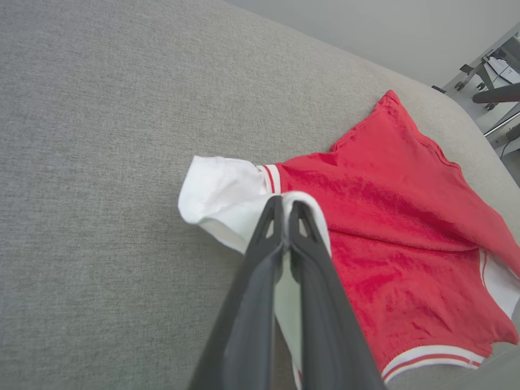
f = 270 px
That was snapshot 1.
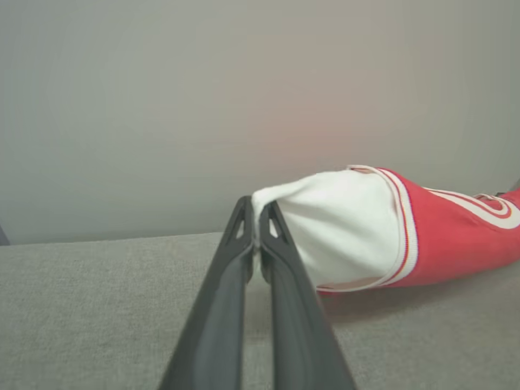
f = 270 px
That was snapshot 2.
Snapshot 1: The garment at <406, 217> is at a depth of 0.26m.
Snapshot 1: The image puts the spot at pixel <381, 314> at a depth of 0.21m.
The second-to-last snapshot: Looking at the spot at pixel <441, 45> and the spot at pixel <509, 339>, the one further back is the spot at pixel <441, 45>.
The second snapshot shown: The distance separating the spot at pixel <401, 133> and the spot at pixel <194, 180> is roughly 0.38m.
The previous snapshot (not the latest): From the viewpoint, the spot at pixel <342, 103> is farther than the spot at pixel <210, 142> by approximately 0.11m.
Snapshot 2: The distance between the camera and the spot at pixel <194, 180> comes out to 0.45m.
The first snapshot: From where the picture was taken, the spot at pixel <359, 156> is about 0.28m away.
